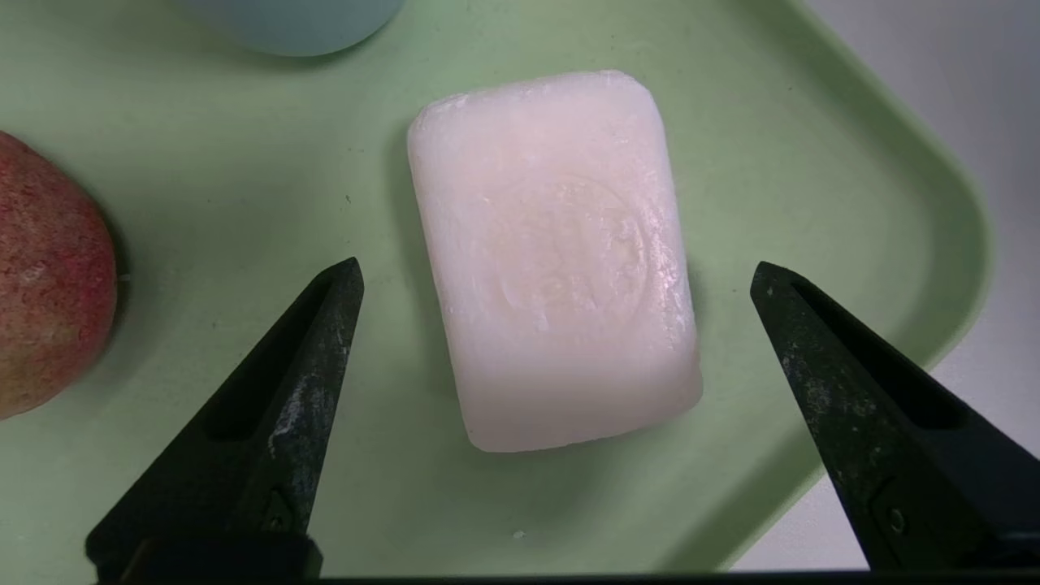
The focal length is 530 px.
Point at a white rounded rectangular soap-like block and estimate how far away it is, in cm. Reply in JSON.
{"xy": [557, 255], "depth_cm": 12.0}
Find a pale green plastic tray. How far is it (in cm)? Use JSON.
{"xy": [854, 153], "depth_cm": 14.5}
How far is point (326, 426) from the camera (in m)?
0.098
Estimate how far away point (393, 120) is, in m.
0.144
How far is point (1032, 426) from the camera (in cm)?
15.1
